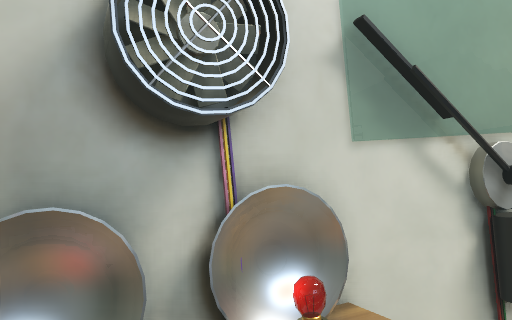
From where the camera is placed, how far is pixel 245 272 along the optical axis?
363 mm

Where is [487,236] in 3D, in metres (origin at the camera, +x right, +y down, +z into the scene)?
(0.271, 0.089, 0.494)

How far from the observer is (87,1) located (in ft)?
1.085

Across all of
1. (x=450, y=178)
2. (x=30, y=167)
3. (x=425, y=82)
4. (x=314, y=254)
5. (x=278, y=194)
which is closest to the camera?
(x=30, y=167)

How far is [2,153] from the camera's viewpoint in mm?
301

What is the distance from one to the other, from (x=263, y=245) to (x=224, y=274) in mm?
47

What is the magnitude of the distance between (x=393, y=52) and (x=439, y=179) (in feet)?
0.499

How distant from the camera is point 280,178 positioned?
0.389m

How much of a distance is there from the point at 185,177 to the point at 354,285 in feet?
0.655

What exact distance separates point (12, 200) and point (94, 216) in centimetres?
5.7

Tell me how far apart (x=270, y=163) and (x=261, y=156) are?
1.1 centimetres

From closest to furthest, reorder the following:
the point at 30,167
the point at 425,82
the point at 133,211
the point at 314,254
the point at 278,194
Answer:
the point at 30,167 → the point at 133,211 → the point at 278,194 → the point at 314,254 → the point at 425,82

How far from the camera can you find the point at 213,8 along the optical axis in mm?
312

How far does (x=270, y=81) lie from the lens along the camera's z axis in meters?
0.330

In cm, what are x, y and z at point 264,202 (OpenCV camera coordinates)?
(0.7, 3.6, 36.3)

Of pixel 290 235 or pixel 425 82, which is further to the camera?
pixel 425 82

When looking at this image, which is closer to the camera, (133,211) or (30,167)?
(30,167)

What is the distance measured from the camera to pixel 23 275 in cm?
29.7

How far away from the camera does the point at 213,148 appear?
365 millimetres

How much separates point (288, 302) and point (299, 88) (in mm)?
197

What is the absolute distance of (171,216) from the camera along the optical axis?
34.7 centimetres

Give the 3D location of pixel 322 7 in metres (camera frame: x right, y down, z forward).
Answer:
(0.066, -0.152, 0.420)

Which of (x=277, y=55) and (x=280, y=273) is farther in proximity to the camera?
(x=280, y=273)
